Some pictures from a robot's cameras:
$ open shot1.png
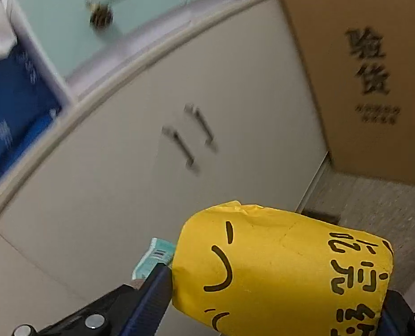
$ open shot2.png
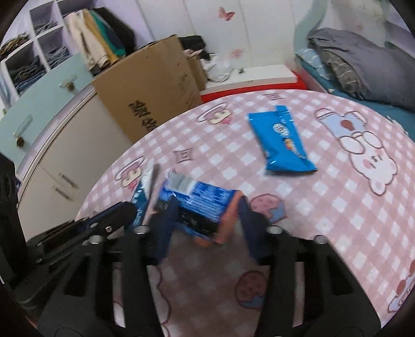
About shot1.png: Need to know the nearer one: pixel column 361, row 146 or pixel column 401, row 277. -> Pixel column 401, row 277.
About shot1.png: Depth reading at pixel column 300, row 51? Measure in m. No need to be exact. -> 0.81 metres.
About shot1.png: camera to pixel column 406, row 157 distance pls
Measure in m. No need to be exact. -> 0.76 metres.
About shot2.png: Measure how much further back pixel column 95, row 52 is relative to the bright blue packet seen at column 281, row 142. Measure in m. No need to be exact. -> 0.47 metres.
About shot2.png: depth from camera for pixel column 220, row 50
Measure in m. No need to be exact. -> 1.04 metres.
